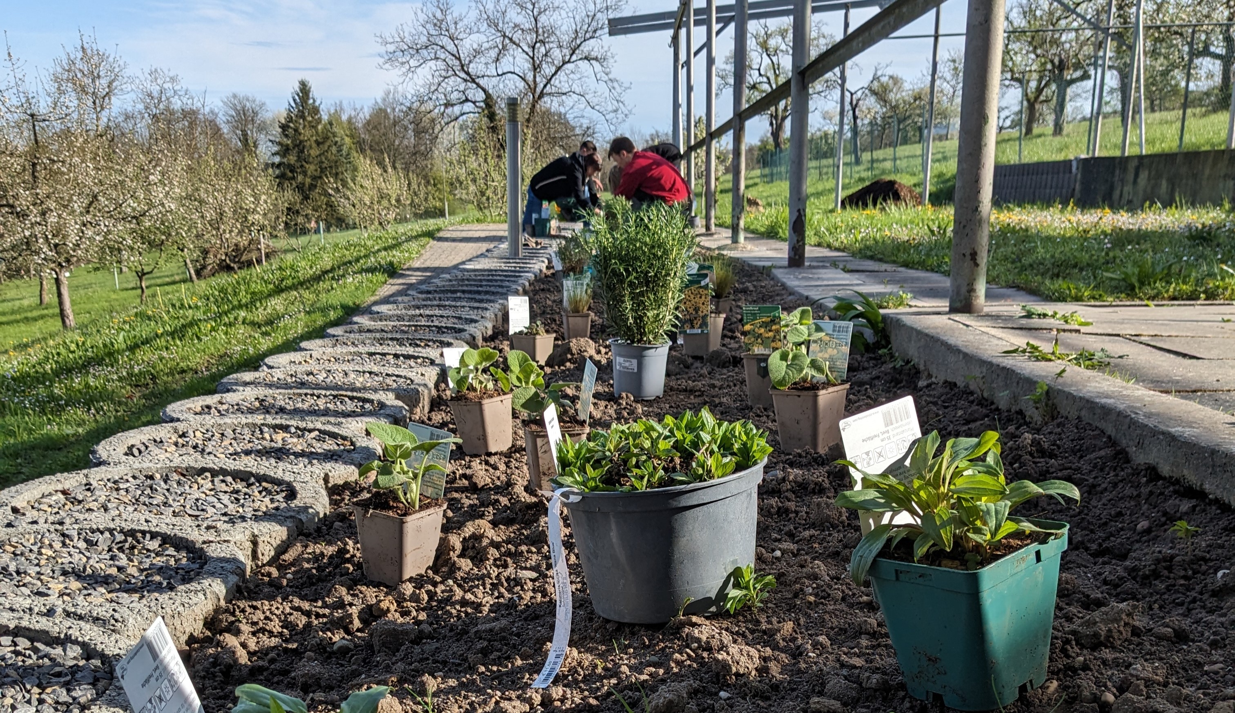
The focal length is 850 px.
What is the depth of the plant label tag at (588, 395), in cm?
282.4
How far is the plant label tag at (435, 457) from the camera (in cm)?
243.8
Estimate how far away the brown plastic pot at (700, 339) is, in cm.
465.2
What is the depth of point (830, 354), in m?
2.920
